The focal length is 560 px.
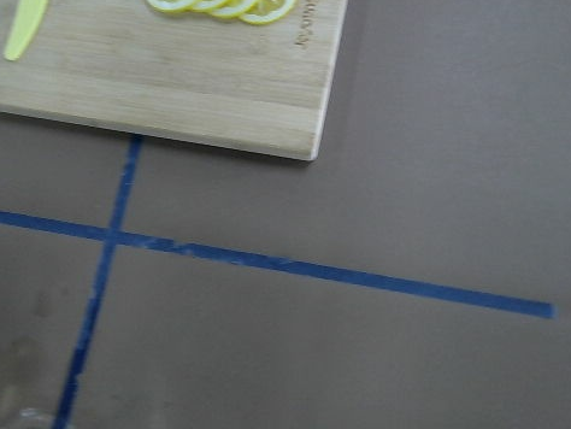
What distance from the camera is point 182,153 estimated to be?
436 millimetres

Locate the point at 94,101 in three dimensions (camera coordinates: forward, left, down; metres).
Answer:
(0.432, 0.150, -0.089)

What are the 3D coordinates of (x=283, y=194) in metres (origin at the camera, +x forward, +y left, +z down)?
(0.423, 0.001, -0.015)

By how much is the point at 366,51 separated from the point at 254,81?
0.314ft

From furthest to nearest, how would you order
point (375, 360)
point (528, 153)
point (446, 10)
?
point (446, 10) > point (528, 153) > point (375, 360)

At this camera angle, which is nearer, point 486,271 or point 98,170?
point 486,271

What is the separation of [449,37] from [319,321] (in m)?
0.247

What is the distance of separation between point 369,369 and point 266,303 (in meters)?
0.085

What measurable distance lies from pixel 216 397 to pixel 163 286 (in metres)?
0.088

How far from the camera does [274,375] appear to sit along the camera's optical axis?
1.293 ft

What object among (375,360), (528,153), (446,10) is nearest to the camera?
(375,360)

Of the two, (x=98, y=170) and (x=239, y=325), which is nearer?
(x=239, y=325)

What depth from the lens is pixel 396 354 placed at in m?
0.393

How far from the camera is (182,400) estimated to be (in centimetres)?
39.3

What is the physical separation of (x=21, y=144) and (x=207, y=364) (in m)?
0.233

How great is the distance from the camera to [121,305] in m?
0.410

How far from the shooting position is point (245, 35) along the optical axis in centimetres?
43.7

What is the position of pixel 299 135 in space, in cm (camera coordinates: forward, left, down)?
(41.6, -1.0, -5.9)

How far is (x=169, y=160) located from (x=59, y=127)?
97mm

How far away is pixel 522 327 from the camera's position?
393mm

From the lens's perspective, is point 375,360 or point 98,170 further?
point 98,170

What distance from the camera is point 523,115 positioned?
16.84 inches

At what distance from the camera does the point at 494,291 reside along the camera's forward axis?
1.311 ft
